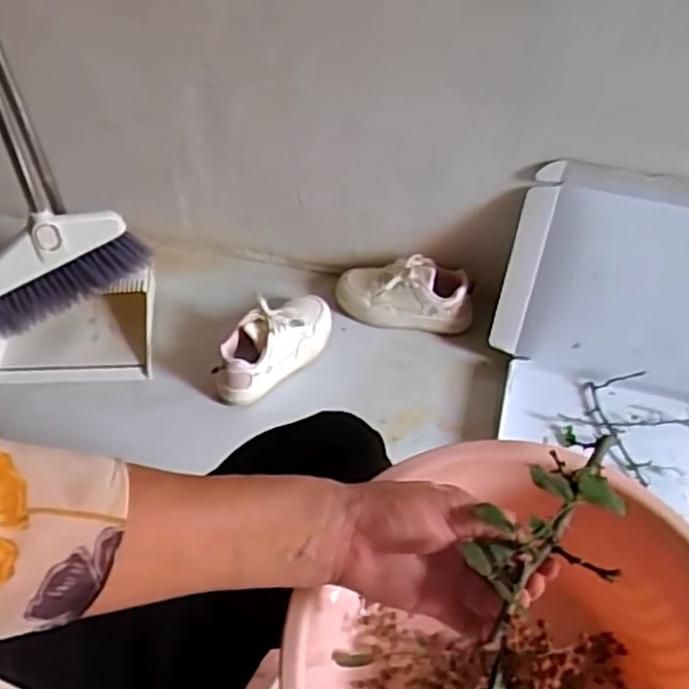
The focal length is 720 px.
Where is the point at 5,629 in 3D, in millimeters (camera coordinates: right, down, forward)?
(-172, 144, 364)

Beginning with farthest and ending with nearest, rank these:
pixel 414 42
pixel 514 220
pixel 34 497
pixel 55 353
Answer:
pixel 55 353, pixel 514 220, pixel 414 42, pixel 34 497

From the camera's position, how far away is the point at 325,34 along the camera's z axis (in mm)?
1014

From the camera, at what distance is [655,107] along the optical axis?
96.9 centimetres

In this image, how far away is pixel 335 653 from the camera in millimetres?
580

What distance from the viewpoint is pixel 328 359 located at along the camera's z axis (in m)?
1.32

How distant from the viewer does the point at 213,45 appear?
1.06m

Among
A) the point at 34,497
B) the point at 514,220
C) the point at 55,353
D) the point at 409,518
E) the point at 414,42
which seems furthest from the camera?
the point at 55,353

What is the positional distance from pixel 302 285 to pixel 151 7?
21.09 inches

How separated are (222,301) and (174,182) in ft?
0.76

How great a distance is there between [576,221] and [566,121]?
157mm

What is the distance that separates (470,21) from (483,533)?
0.78 m

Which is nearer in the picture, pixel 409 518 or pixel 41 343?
pixel 409 518

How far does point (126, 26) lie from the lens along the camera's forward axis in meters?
1.07

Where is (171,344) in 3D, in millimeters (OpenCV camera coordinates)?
(-326, -1, 1353)

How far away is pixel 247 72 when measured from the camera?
1080mm

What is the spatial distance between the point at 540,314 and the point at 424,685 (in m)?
0.74

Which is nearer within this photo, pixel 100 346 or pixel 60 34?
pixel 60 34

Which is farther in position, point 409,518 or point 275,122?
point 275,122

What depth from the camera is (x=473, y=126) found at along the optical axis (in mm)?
1063

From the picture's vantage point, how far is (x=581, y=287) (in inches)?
45.23

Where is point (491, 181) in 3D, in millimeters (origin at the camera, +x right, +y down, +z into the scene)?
(226, -250, 1107)

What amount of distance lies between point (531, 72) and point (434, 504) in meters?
0.76
